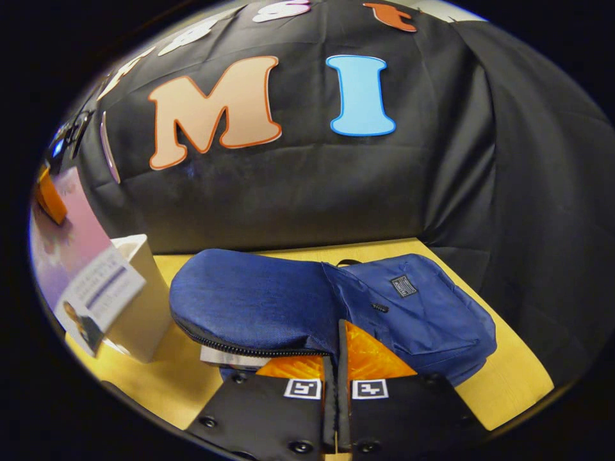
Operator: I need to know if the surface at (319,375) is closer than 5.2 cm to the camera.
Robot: no
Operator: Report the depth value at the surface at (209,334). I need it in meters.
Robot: 0.097
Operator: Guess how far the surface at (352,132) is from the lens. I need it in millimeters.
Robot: 484
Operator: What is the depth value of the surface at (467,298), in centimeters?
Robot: 19.5
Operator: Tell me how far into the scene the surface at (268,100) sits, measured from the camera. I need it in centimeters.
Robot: 43.0
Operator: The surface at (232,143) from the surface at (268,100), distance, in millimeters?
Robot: 157
